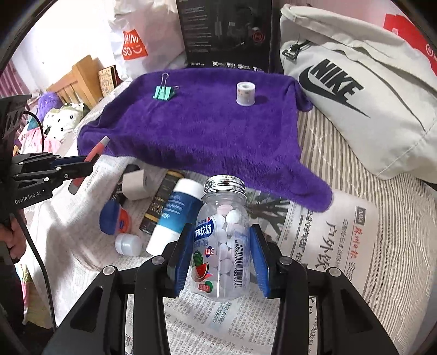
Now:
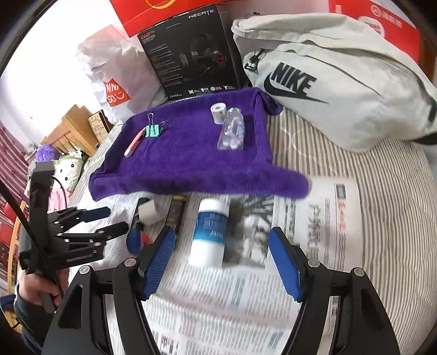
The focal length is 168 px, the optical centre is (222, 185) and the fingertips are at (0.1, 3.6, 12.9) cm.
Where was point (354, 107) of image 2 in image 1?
[394, 131]
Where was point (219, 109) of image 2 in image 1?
[246, 88]
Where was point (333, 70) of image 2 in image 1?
[382, 86]
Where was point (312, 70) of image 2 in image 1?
[360, 77]
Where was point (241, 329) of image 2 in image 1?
[220, 350]
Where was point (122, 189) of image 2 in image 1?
[111, 149]
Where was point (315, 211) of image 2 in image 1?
[330, 231]
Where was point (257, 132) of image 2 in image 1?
[285, 122]
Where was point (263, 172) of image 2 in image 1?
[289, 169]
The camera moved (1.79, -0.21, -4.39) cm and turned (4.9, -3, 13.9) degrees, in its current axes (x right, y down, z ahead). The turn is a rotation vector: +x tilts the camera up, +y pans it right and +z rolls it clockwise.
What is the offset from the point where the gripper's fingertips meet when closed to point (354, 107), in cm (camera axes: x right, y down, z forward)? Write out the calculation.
Same point in image 1: (394, 131)
Lens distortion: too large to triangulate
Depth by eye ≈ 14.7 cm
Right of the camera ≈ 16.7 cm
Down from the camera ≈ -10.0 cm
Offset = (right, down, depth) - fingertips = (16.7, -10.0, 14.7) - (0.1, 3.6, 12.9) = (16.6, -13.6, 1.8) cm
Would the fingertips close on that exact spot? no
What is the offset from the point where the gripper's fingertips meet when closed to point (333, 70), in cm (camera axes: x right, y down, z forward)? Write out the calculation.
Same point in image 1: (382, 86)
Lens distortion: too large to triangulate
Depth by eye ≈ 14.7 cm
Right of the camera ≈ 14.7 cm
Down from the camera ≈ -15.3 cm
Offset = (right, down, depth) - fingertips = (14.7, -15.3, 14.7) - (0.1, 3.6, 12.9) = (14.6, -18.9, 1.8) cm
Would the fingertips close on that exact spot? no
